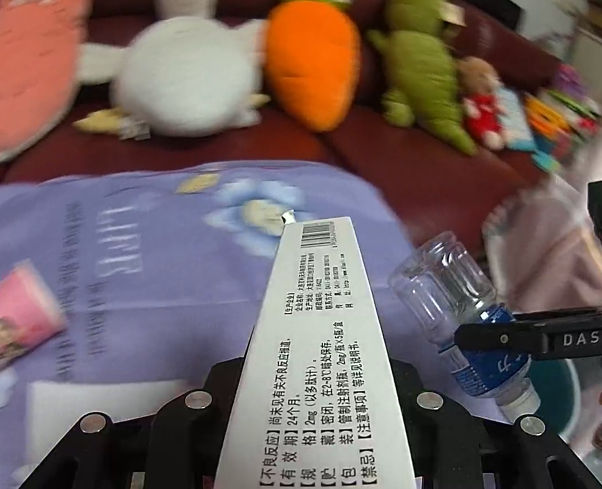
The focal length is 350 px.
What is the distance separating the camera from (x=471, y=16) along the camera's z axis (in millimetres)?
1009

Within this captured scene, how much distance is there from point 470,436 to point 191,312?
0.935 ft

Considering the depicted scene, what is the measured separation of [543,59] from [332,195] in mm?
1492

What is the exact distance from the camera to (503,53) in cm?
110.3

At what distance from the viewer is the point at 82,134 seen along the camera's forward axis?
549mm

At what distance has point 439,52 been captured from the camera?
0.770 metres

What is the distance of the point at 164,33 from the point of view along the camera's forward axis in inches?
20.27

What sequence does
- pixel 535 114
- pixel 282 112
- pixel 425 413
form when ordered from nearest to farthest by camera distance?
1. pixel 425 413
2. pixel 282 112
3. pixel 535 114

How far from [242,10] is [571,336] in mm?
936

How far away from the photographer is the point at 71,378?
231mm

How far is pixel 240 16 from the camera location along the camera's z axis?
754mm

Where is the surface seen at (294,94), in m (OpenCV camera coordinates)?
(-0.017, -0.344, 0.750)

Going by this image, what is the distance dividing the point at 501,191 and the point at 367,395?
85.8 cm

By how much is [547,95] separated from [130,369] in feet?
5.674

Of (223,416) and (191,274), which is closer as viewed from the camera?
(223,416)

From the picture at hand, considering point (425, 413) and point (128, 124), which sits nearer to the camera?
point (425, 413)

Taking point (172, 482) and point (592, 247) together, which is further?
point (592, 247)

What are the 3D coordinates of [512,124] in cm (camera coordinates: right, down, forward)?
(80.7, -46.2, 110.6)

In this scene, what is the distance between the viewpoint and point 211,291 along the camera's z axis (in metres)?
0.330

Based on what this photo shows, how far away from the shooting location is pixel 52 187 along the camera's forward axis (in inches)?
14.12

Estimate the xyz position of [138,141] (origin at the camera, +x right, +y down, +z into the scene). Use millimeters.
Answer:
(-284, -179, 544)

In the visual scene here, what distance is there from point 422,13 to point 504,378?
2.984ft

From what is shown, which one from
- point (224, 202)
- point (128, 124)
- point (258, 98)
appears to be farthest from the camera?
point (258, 98)
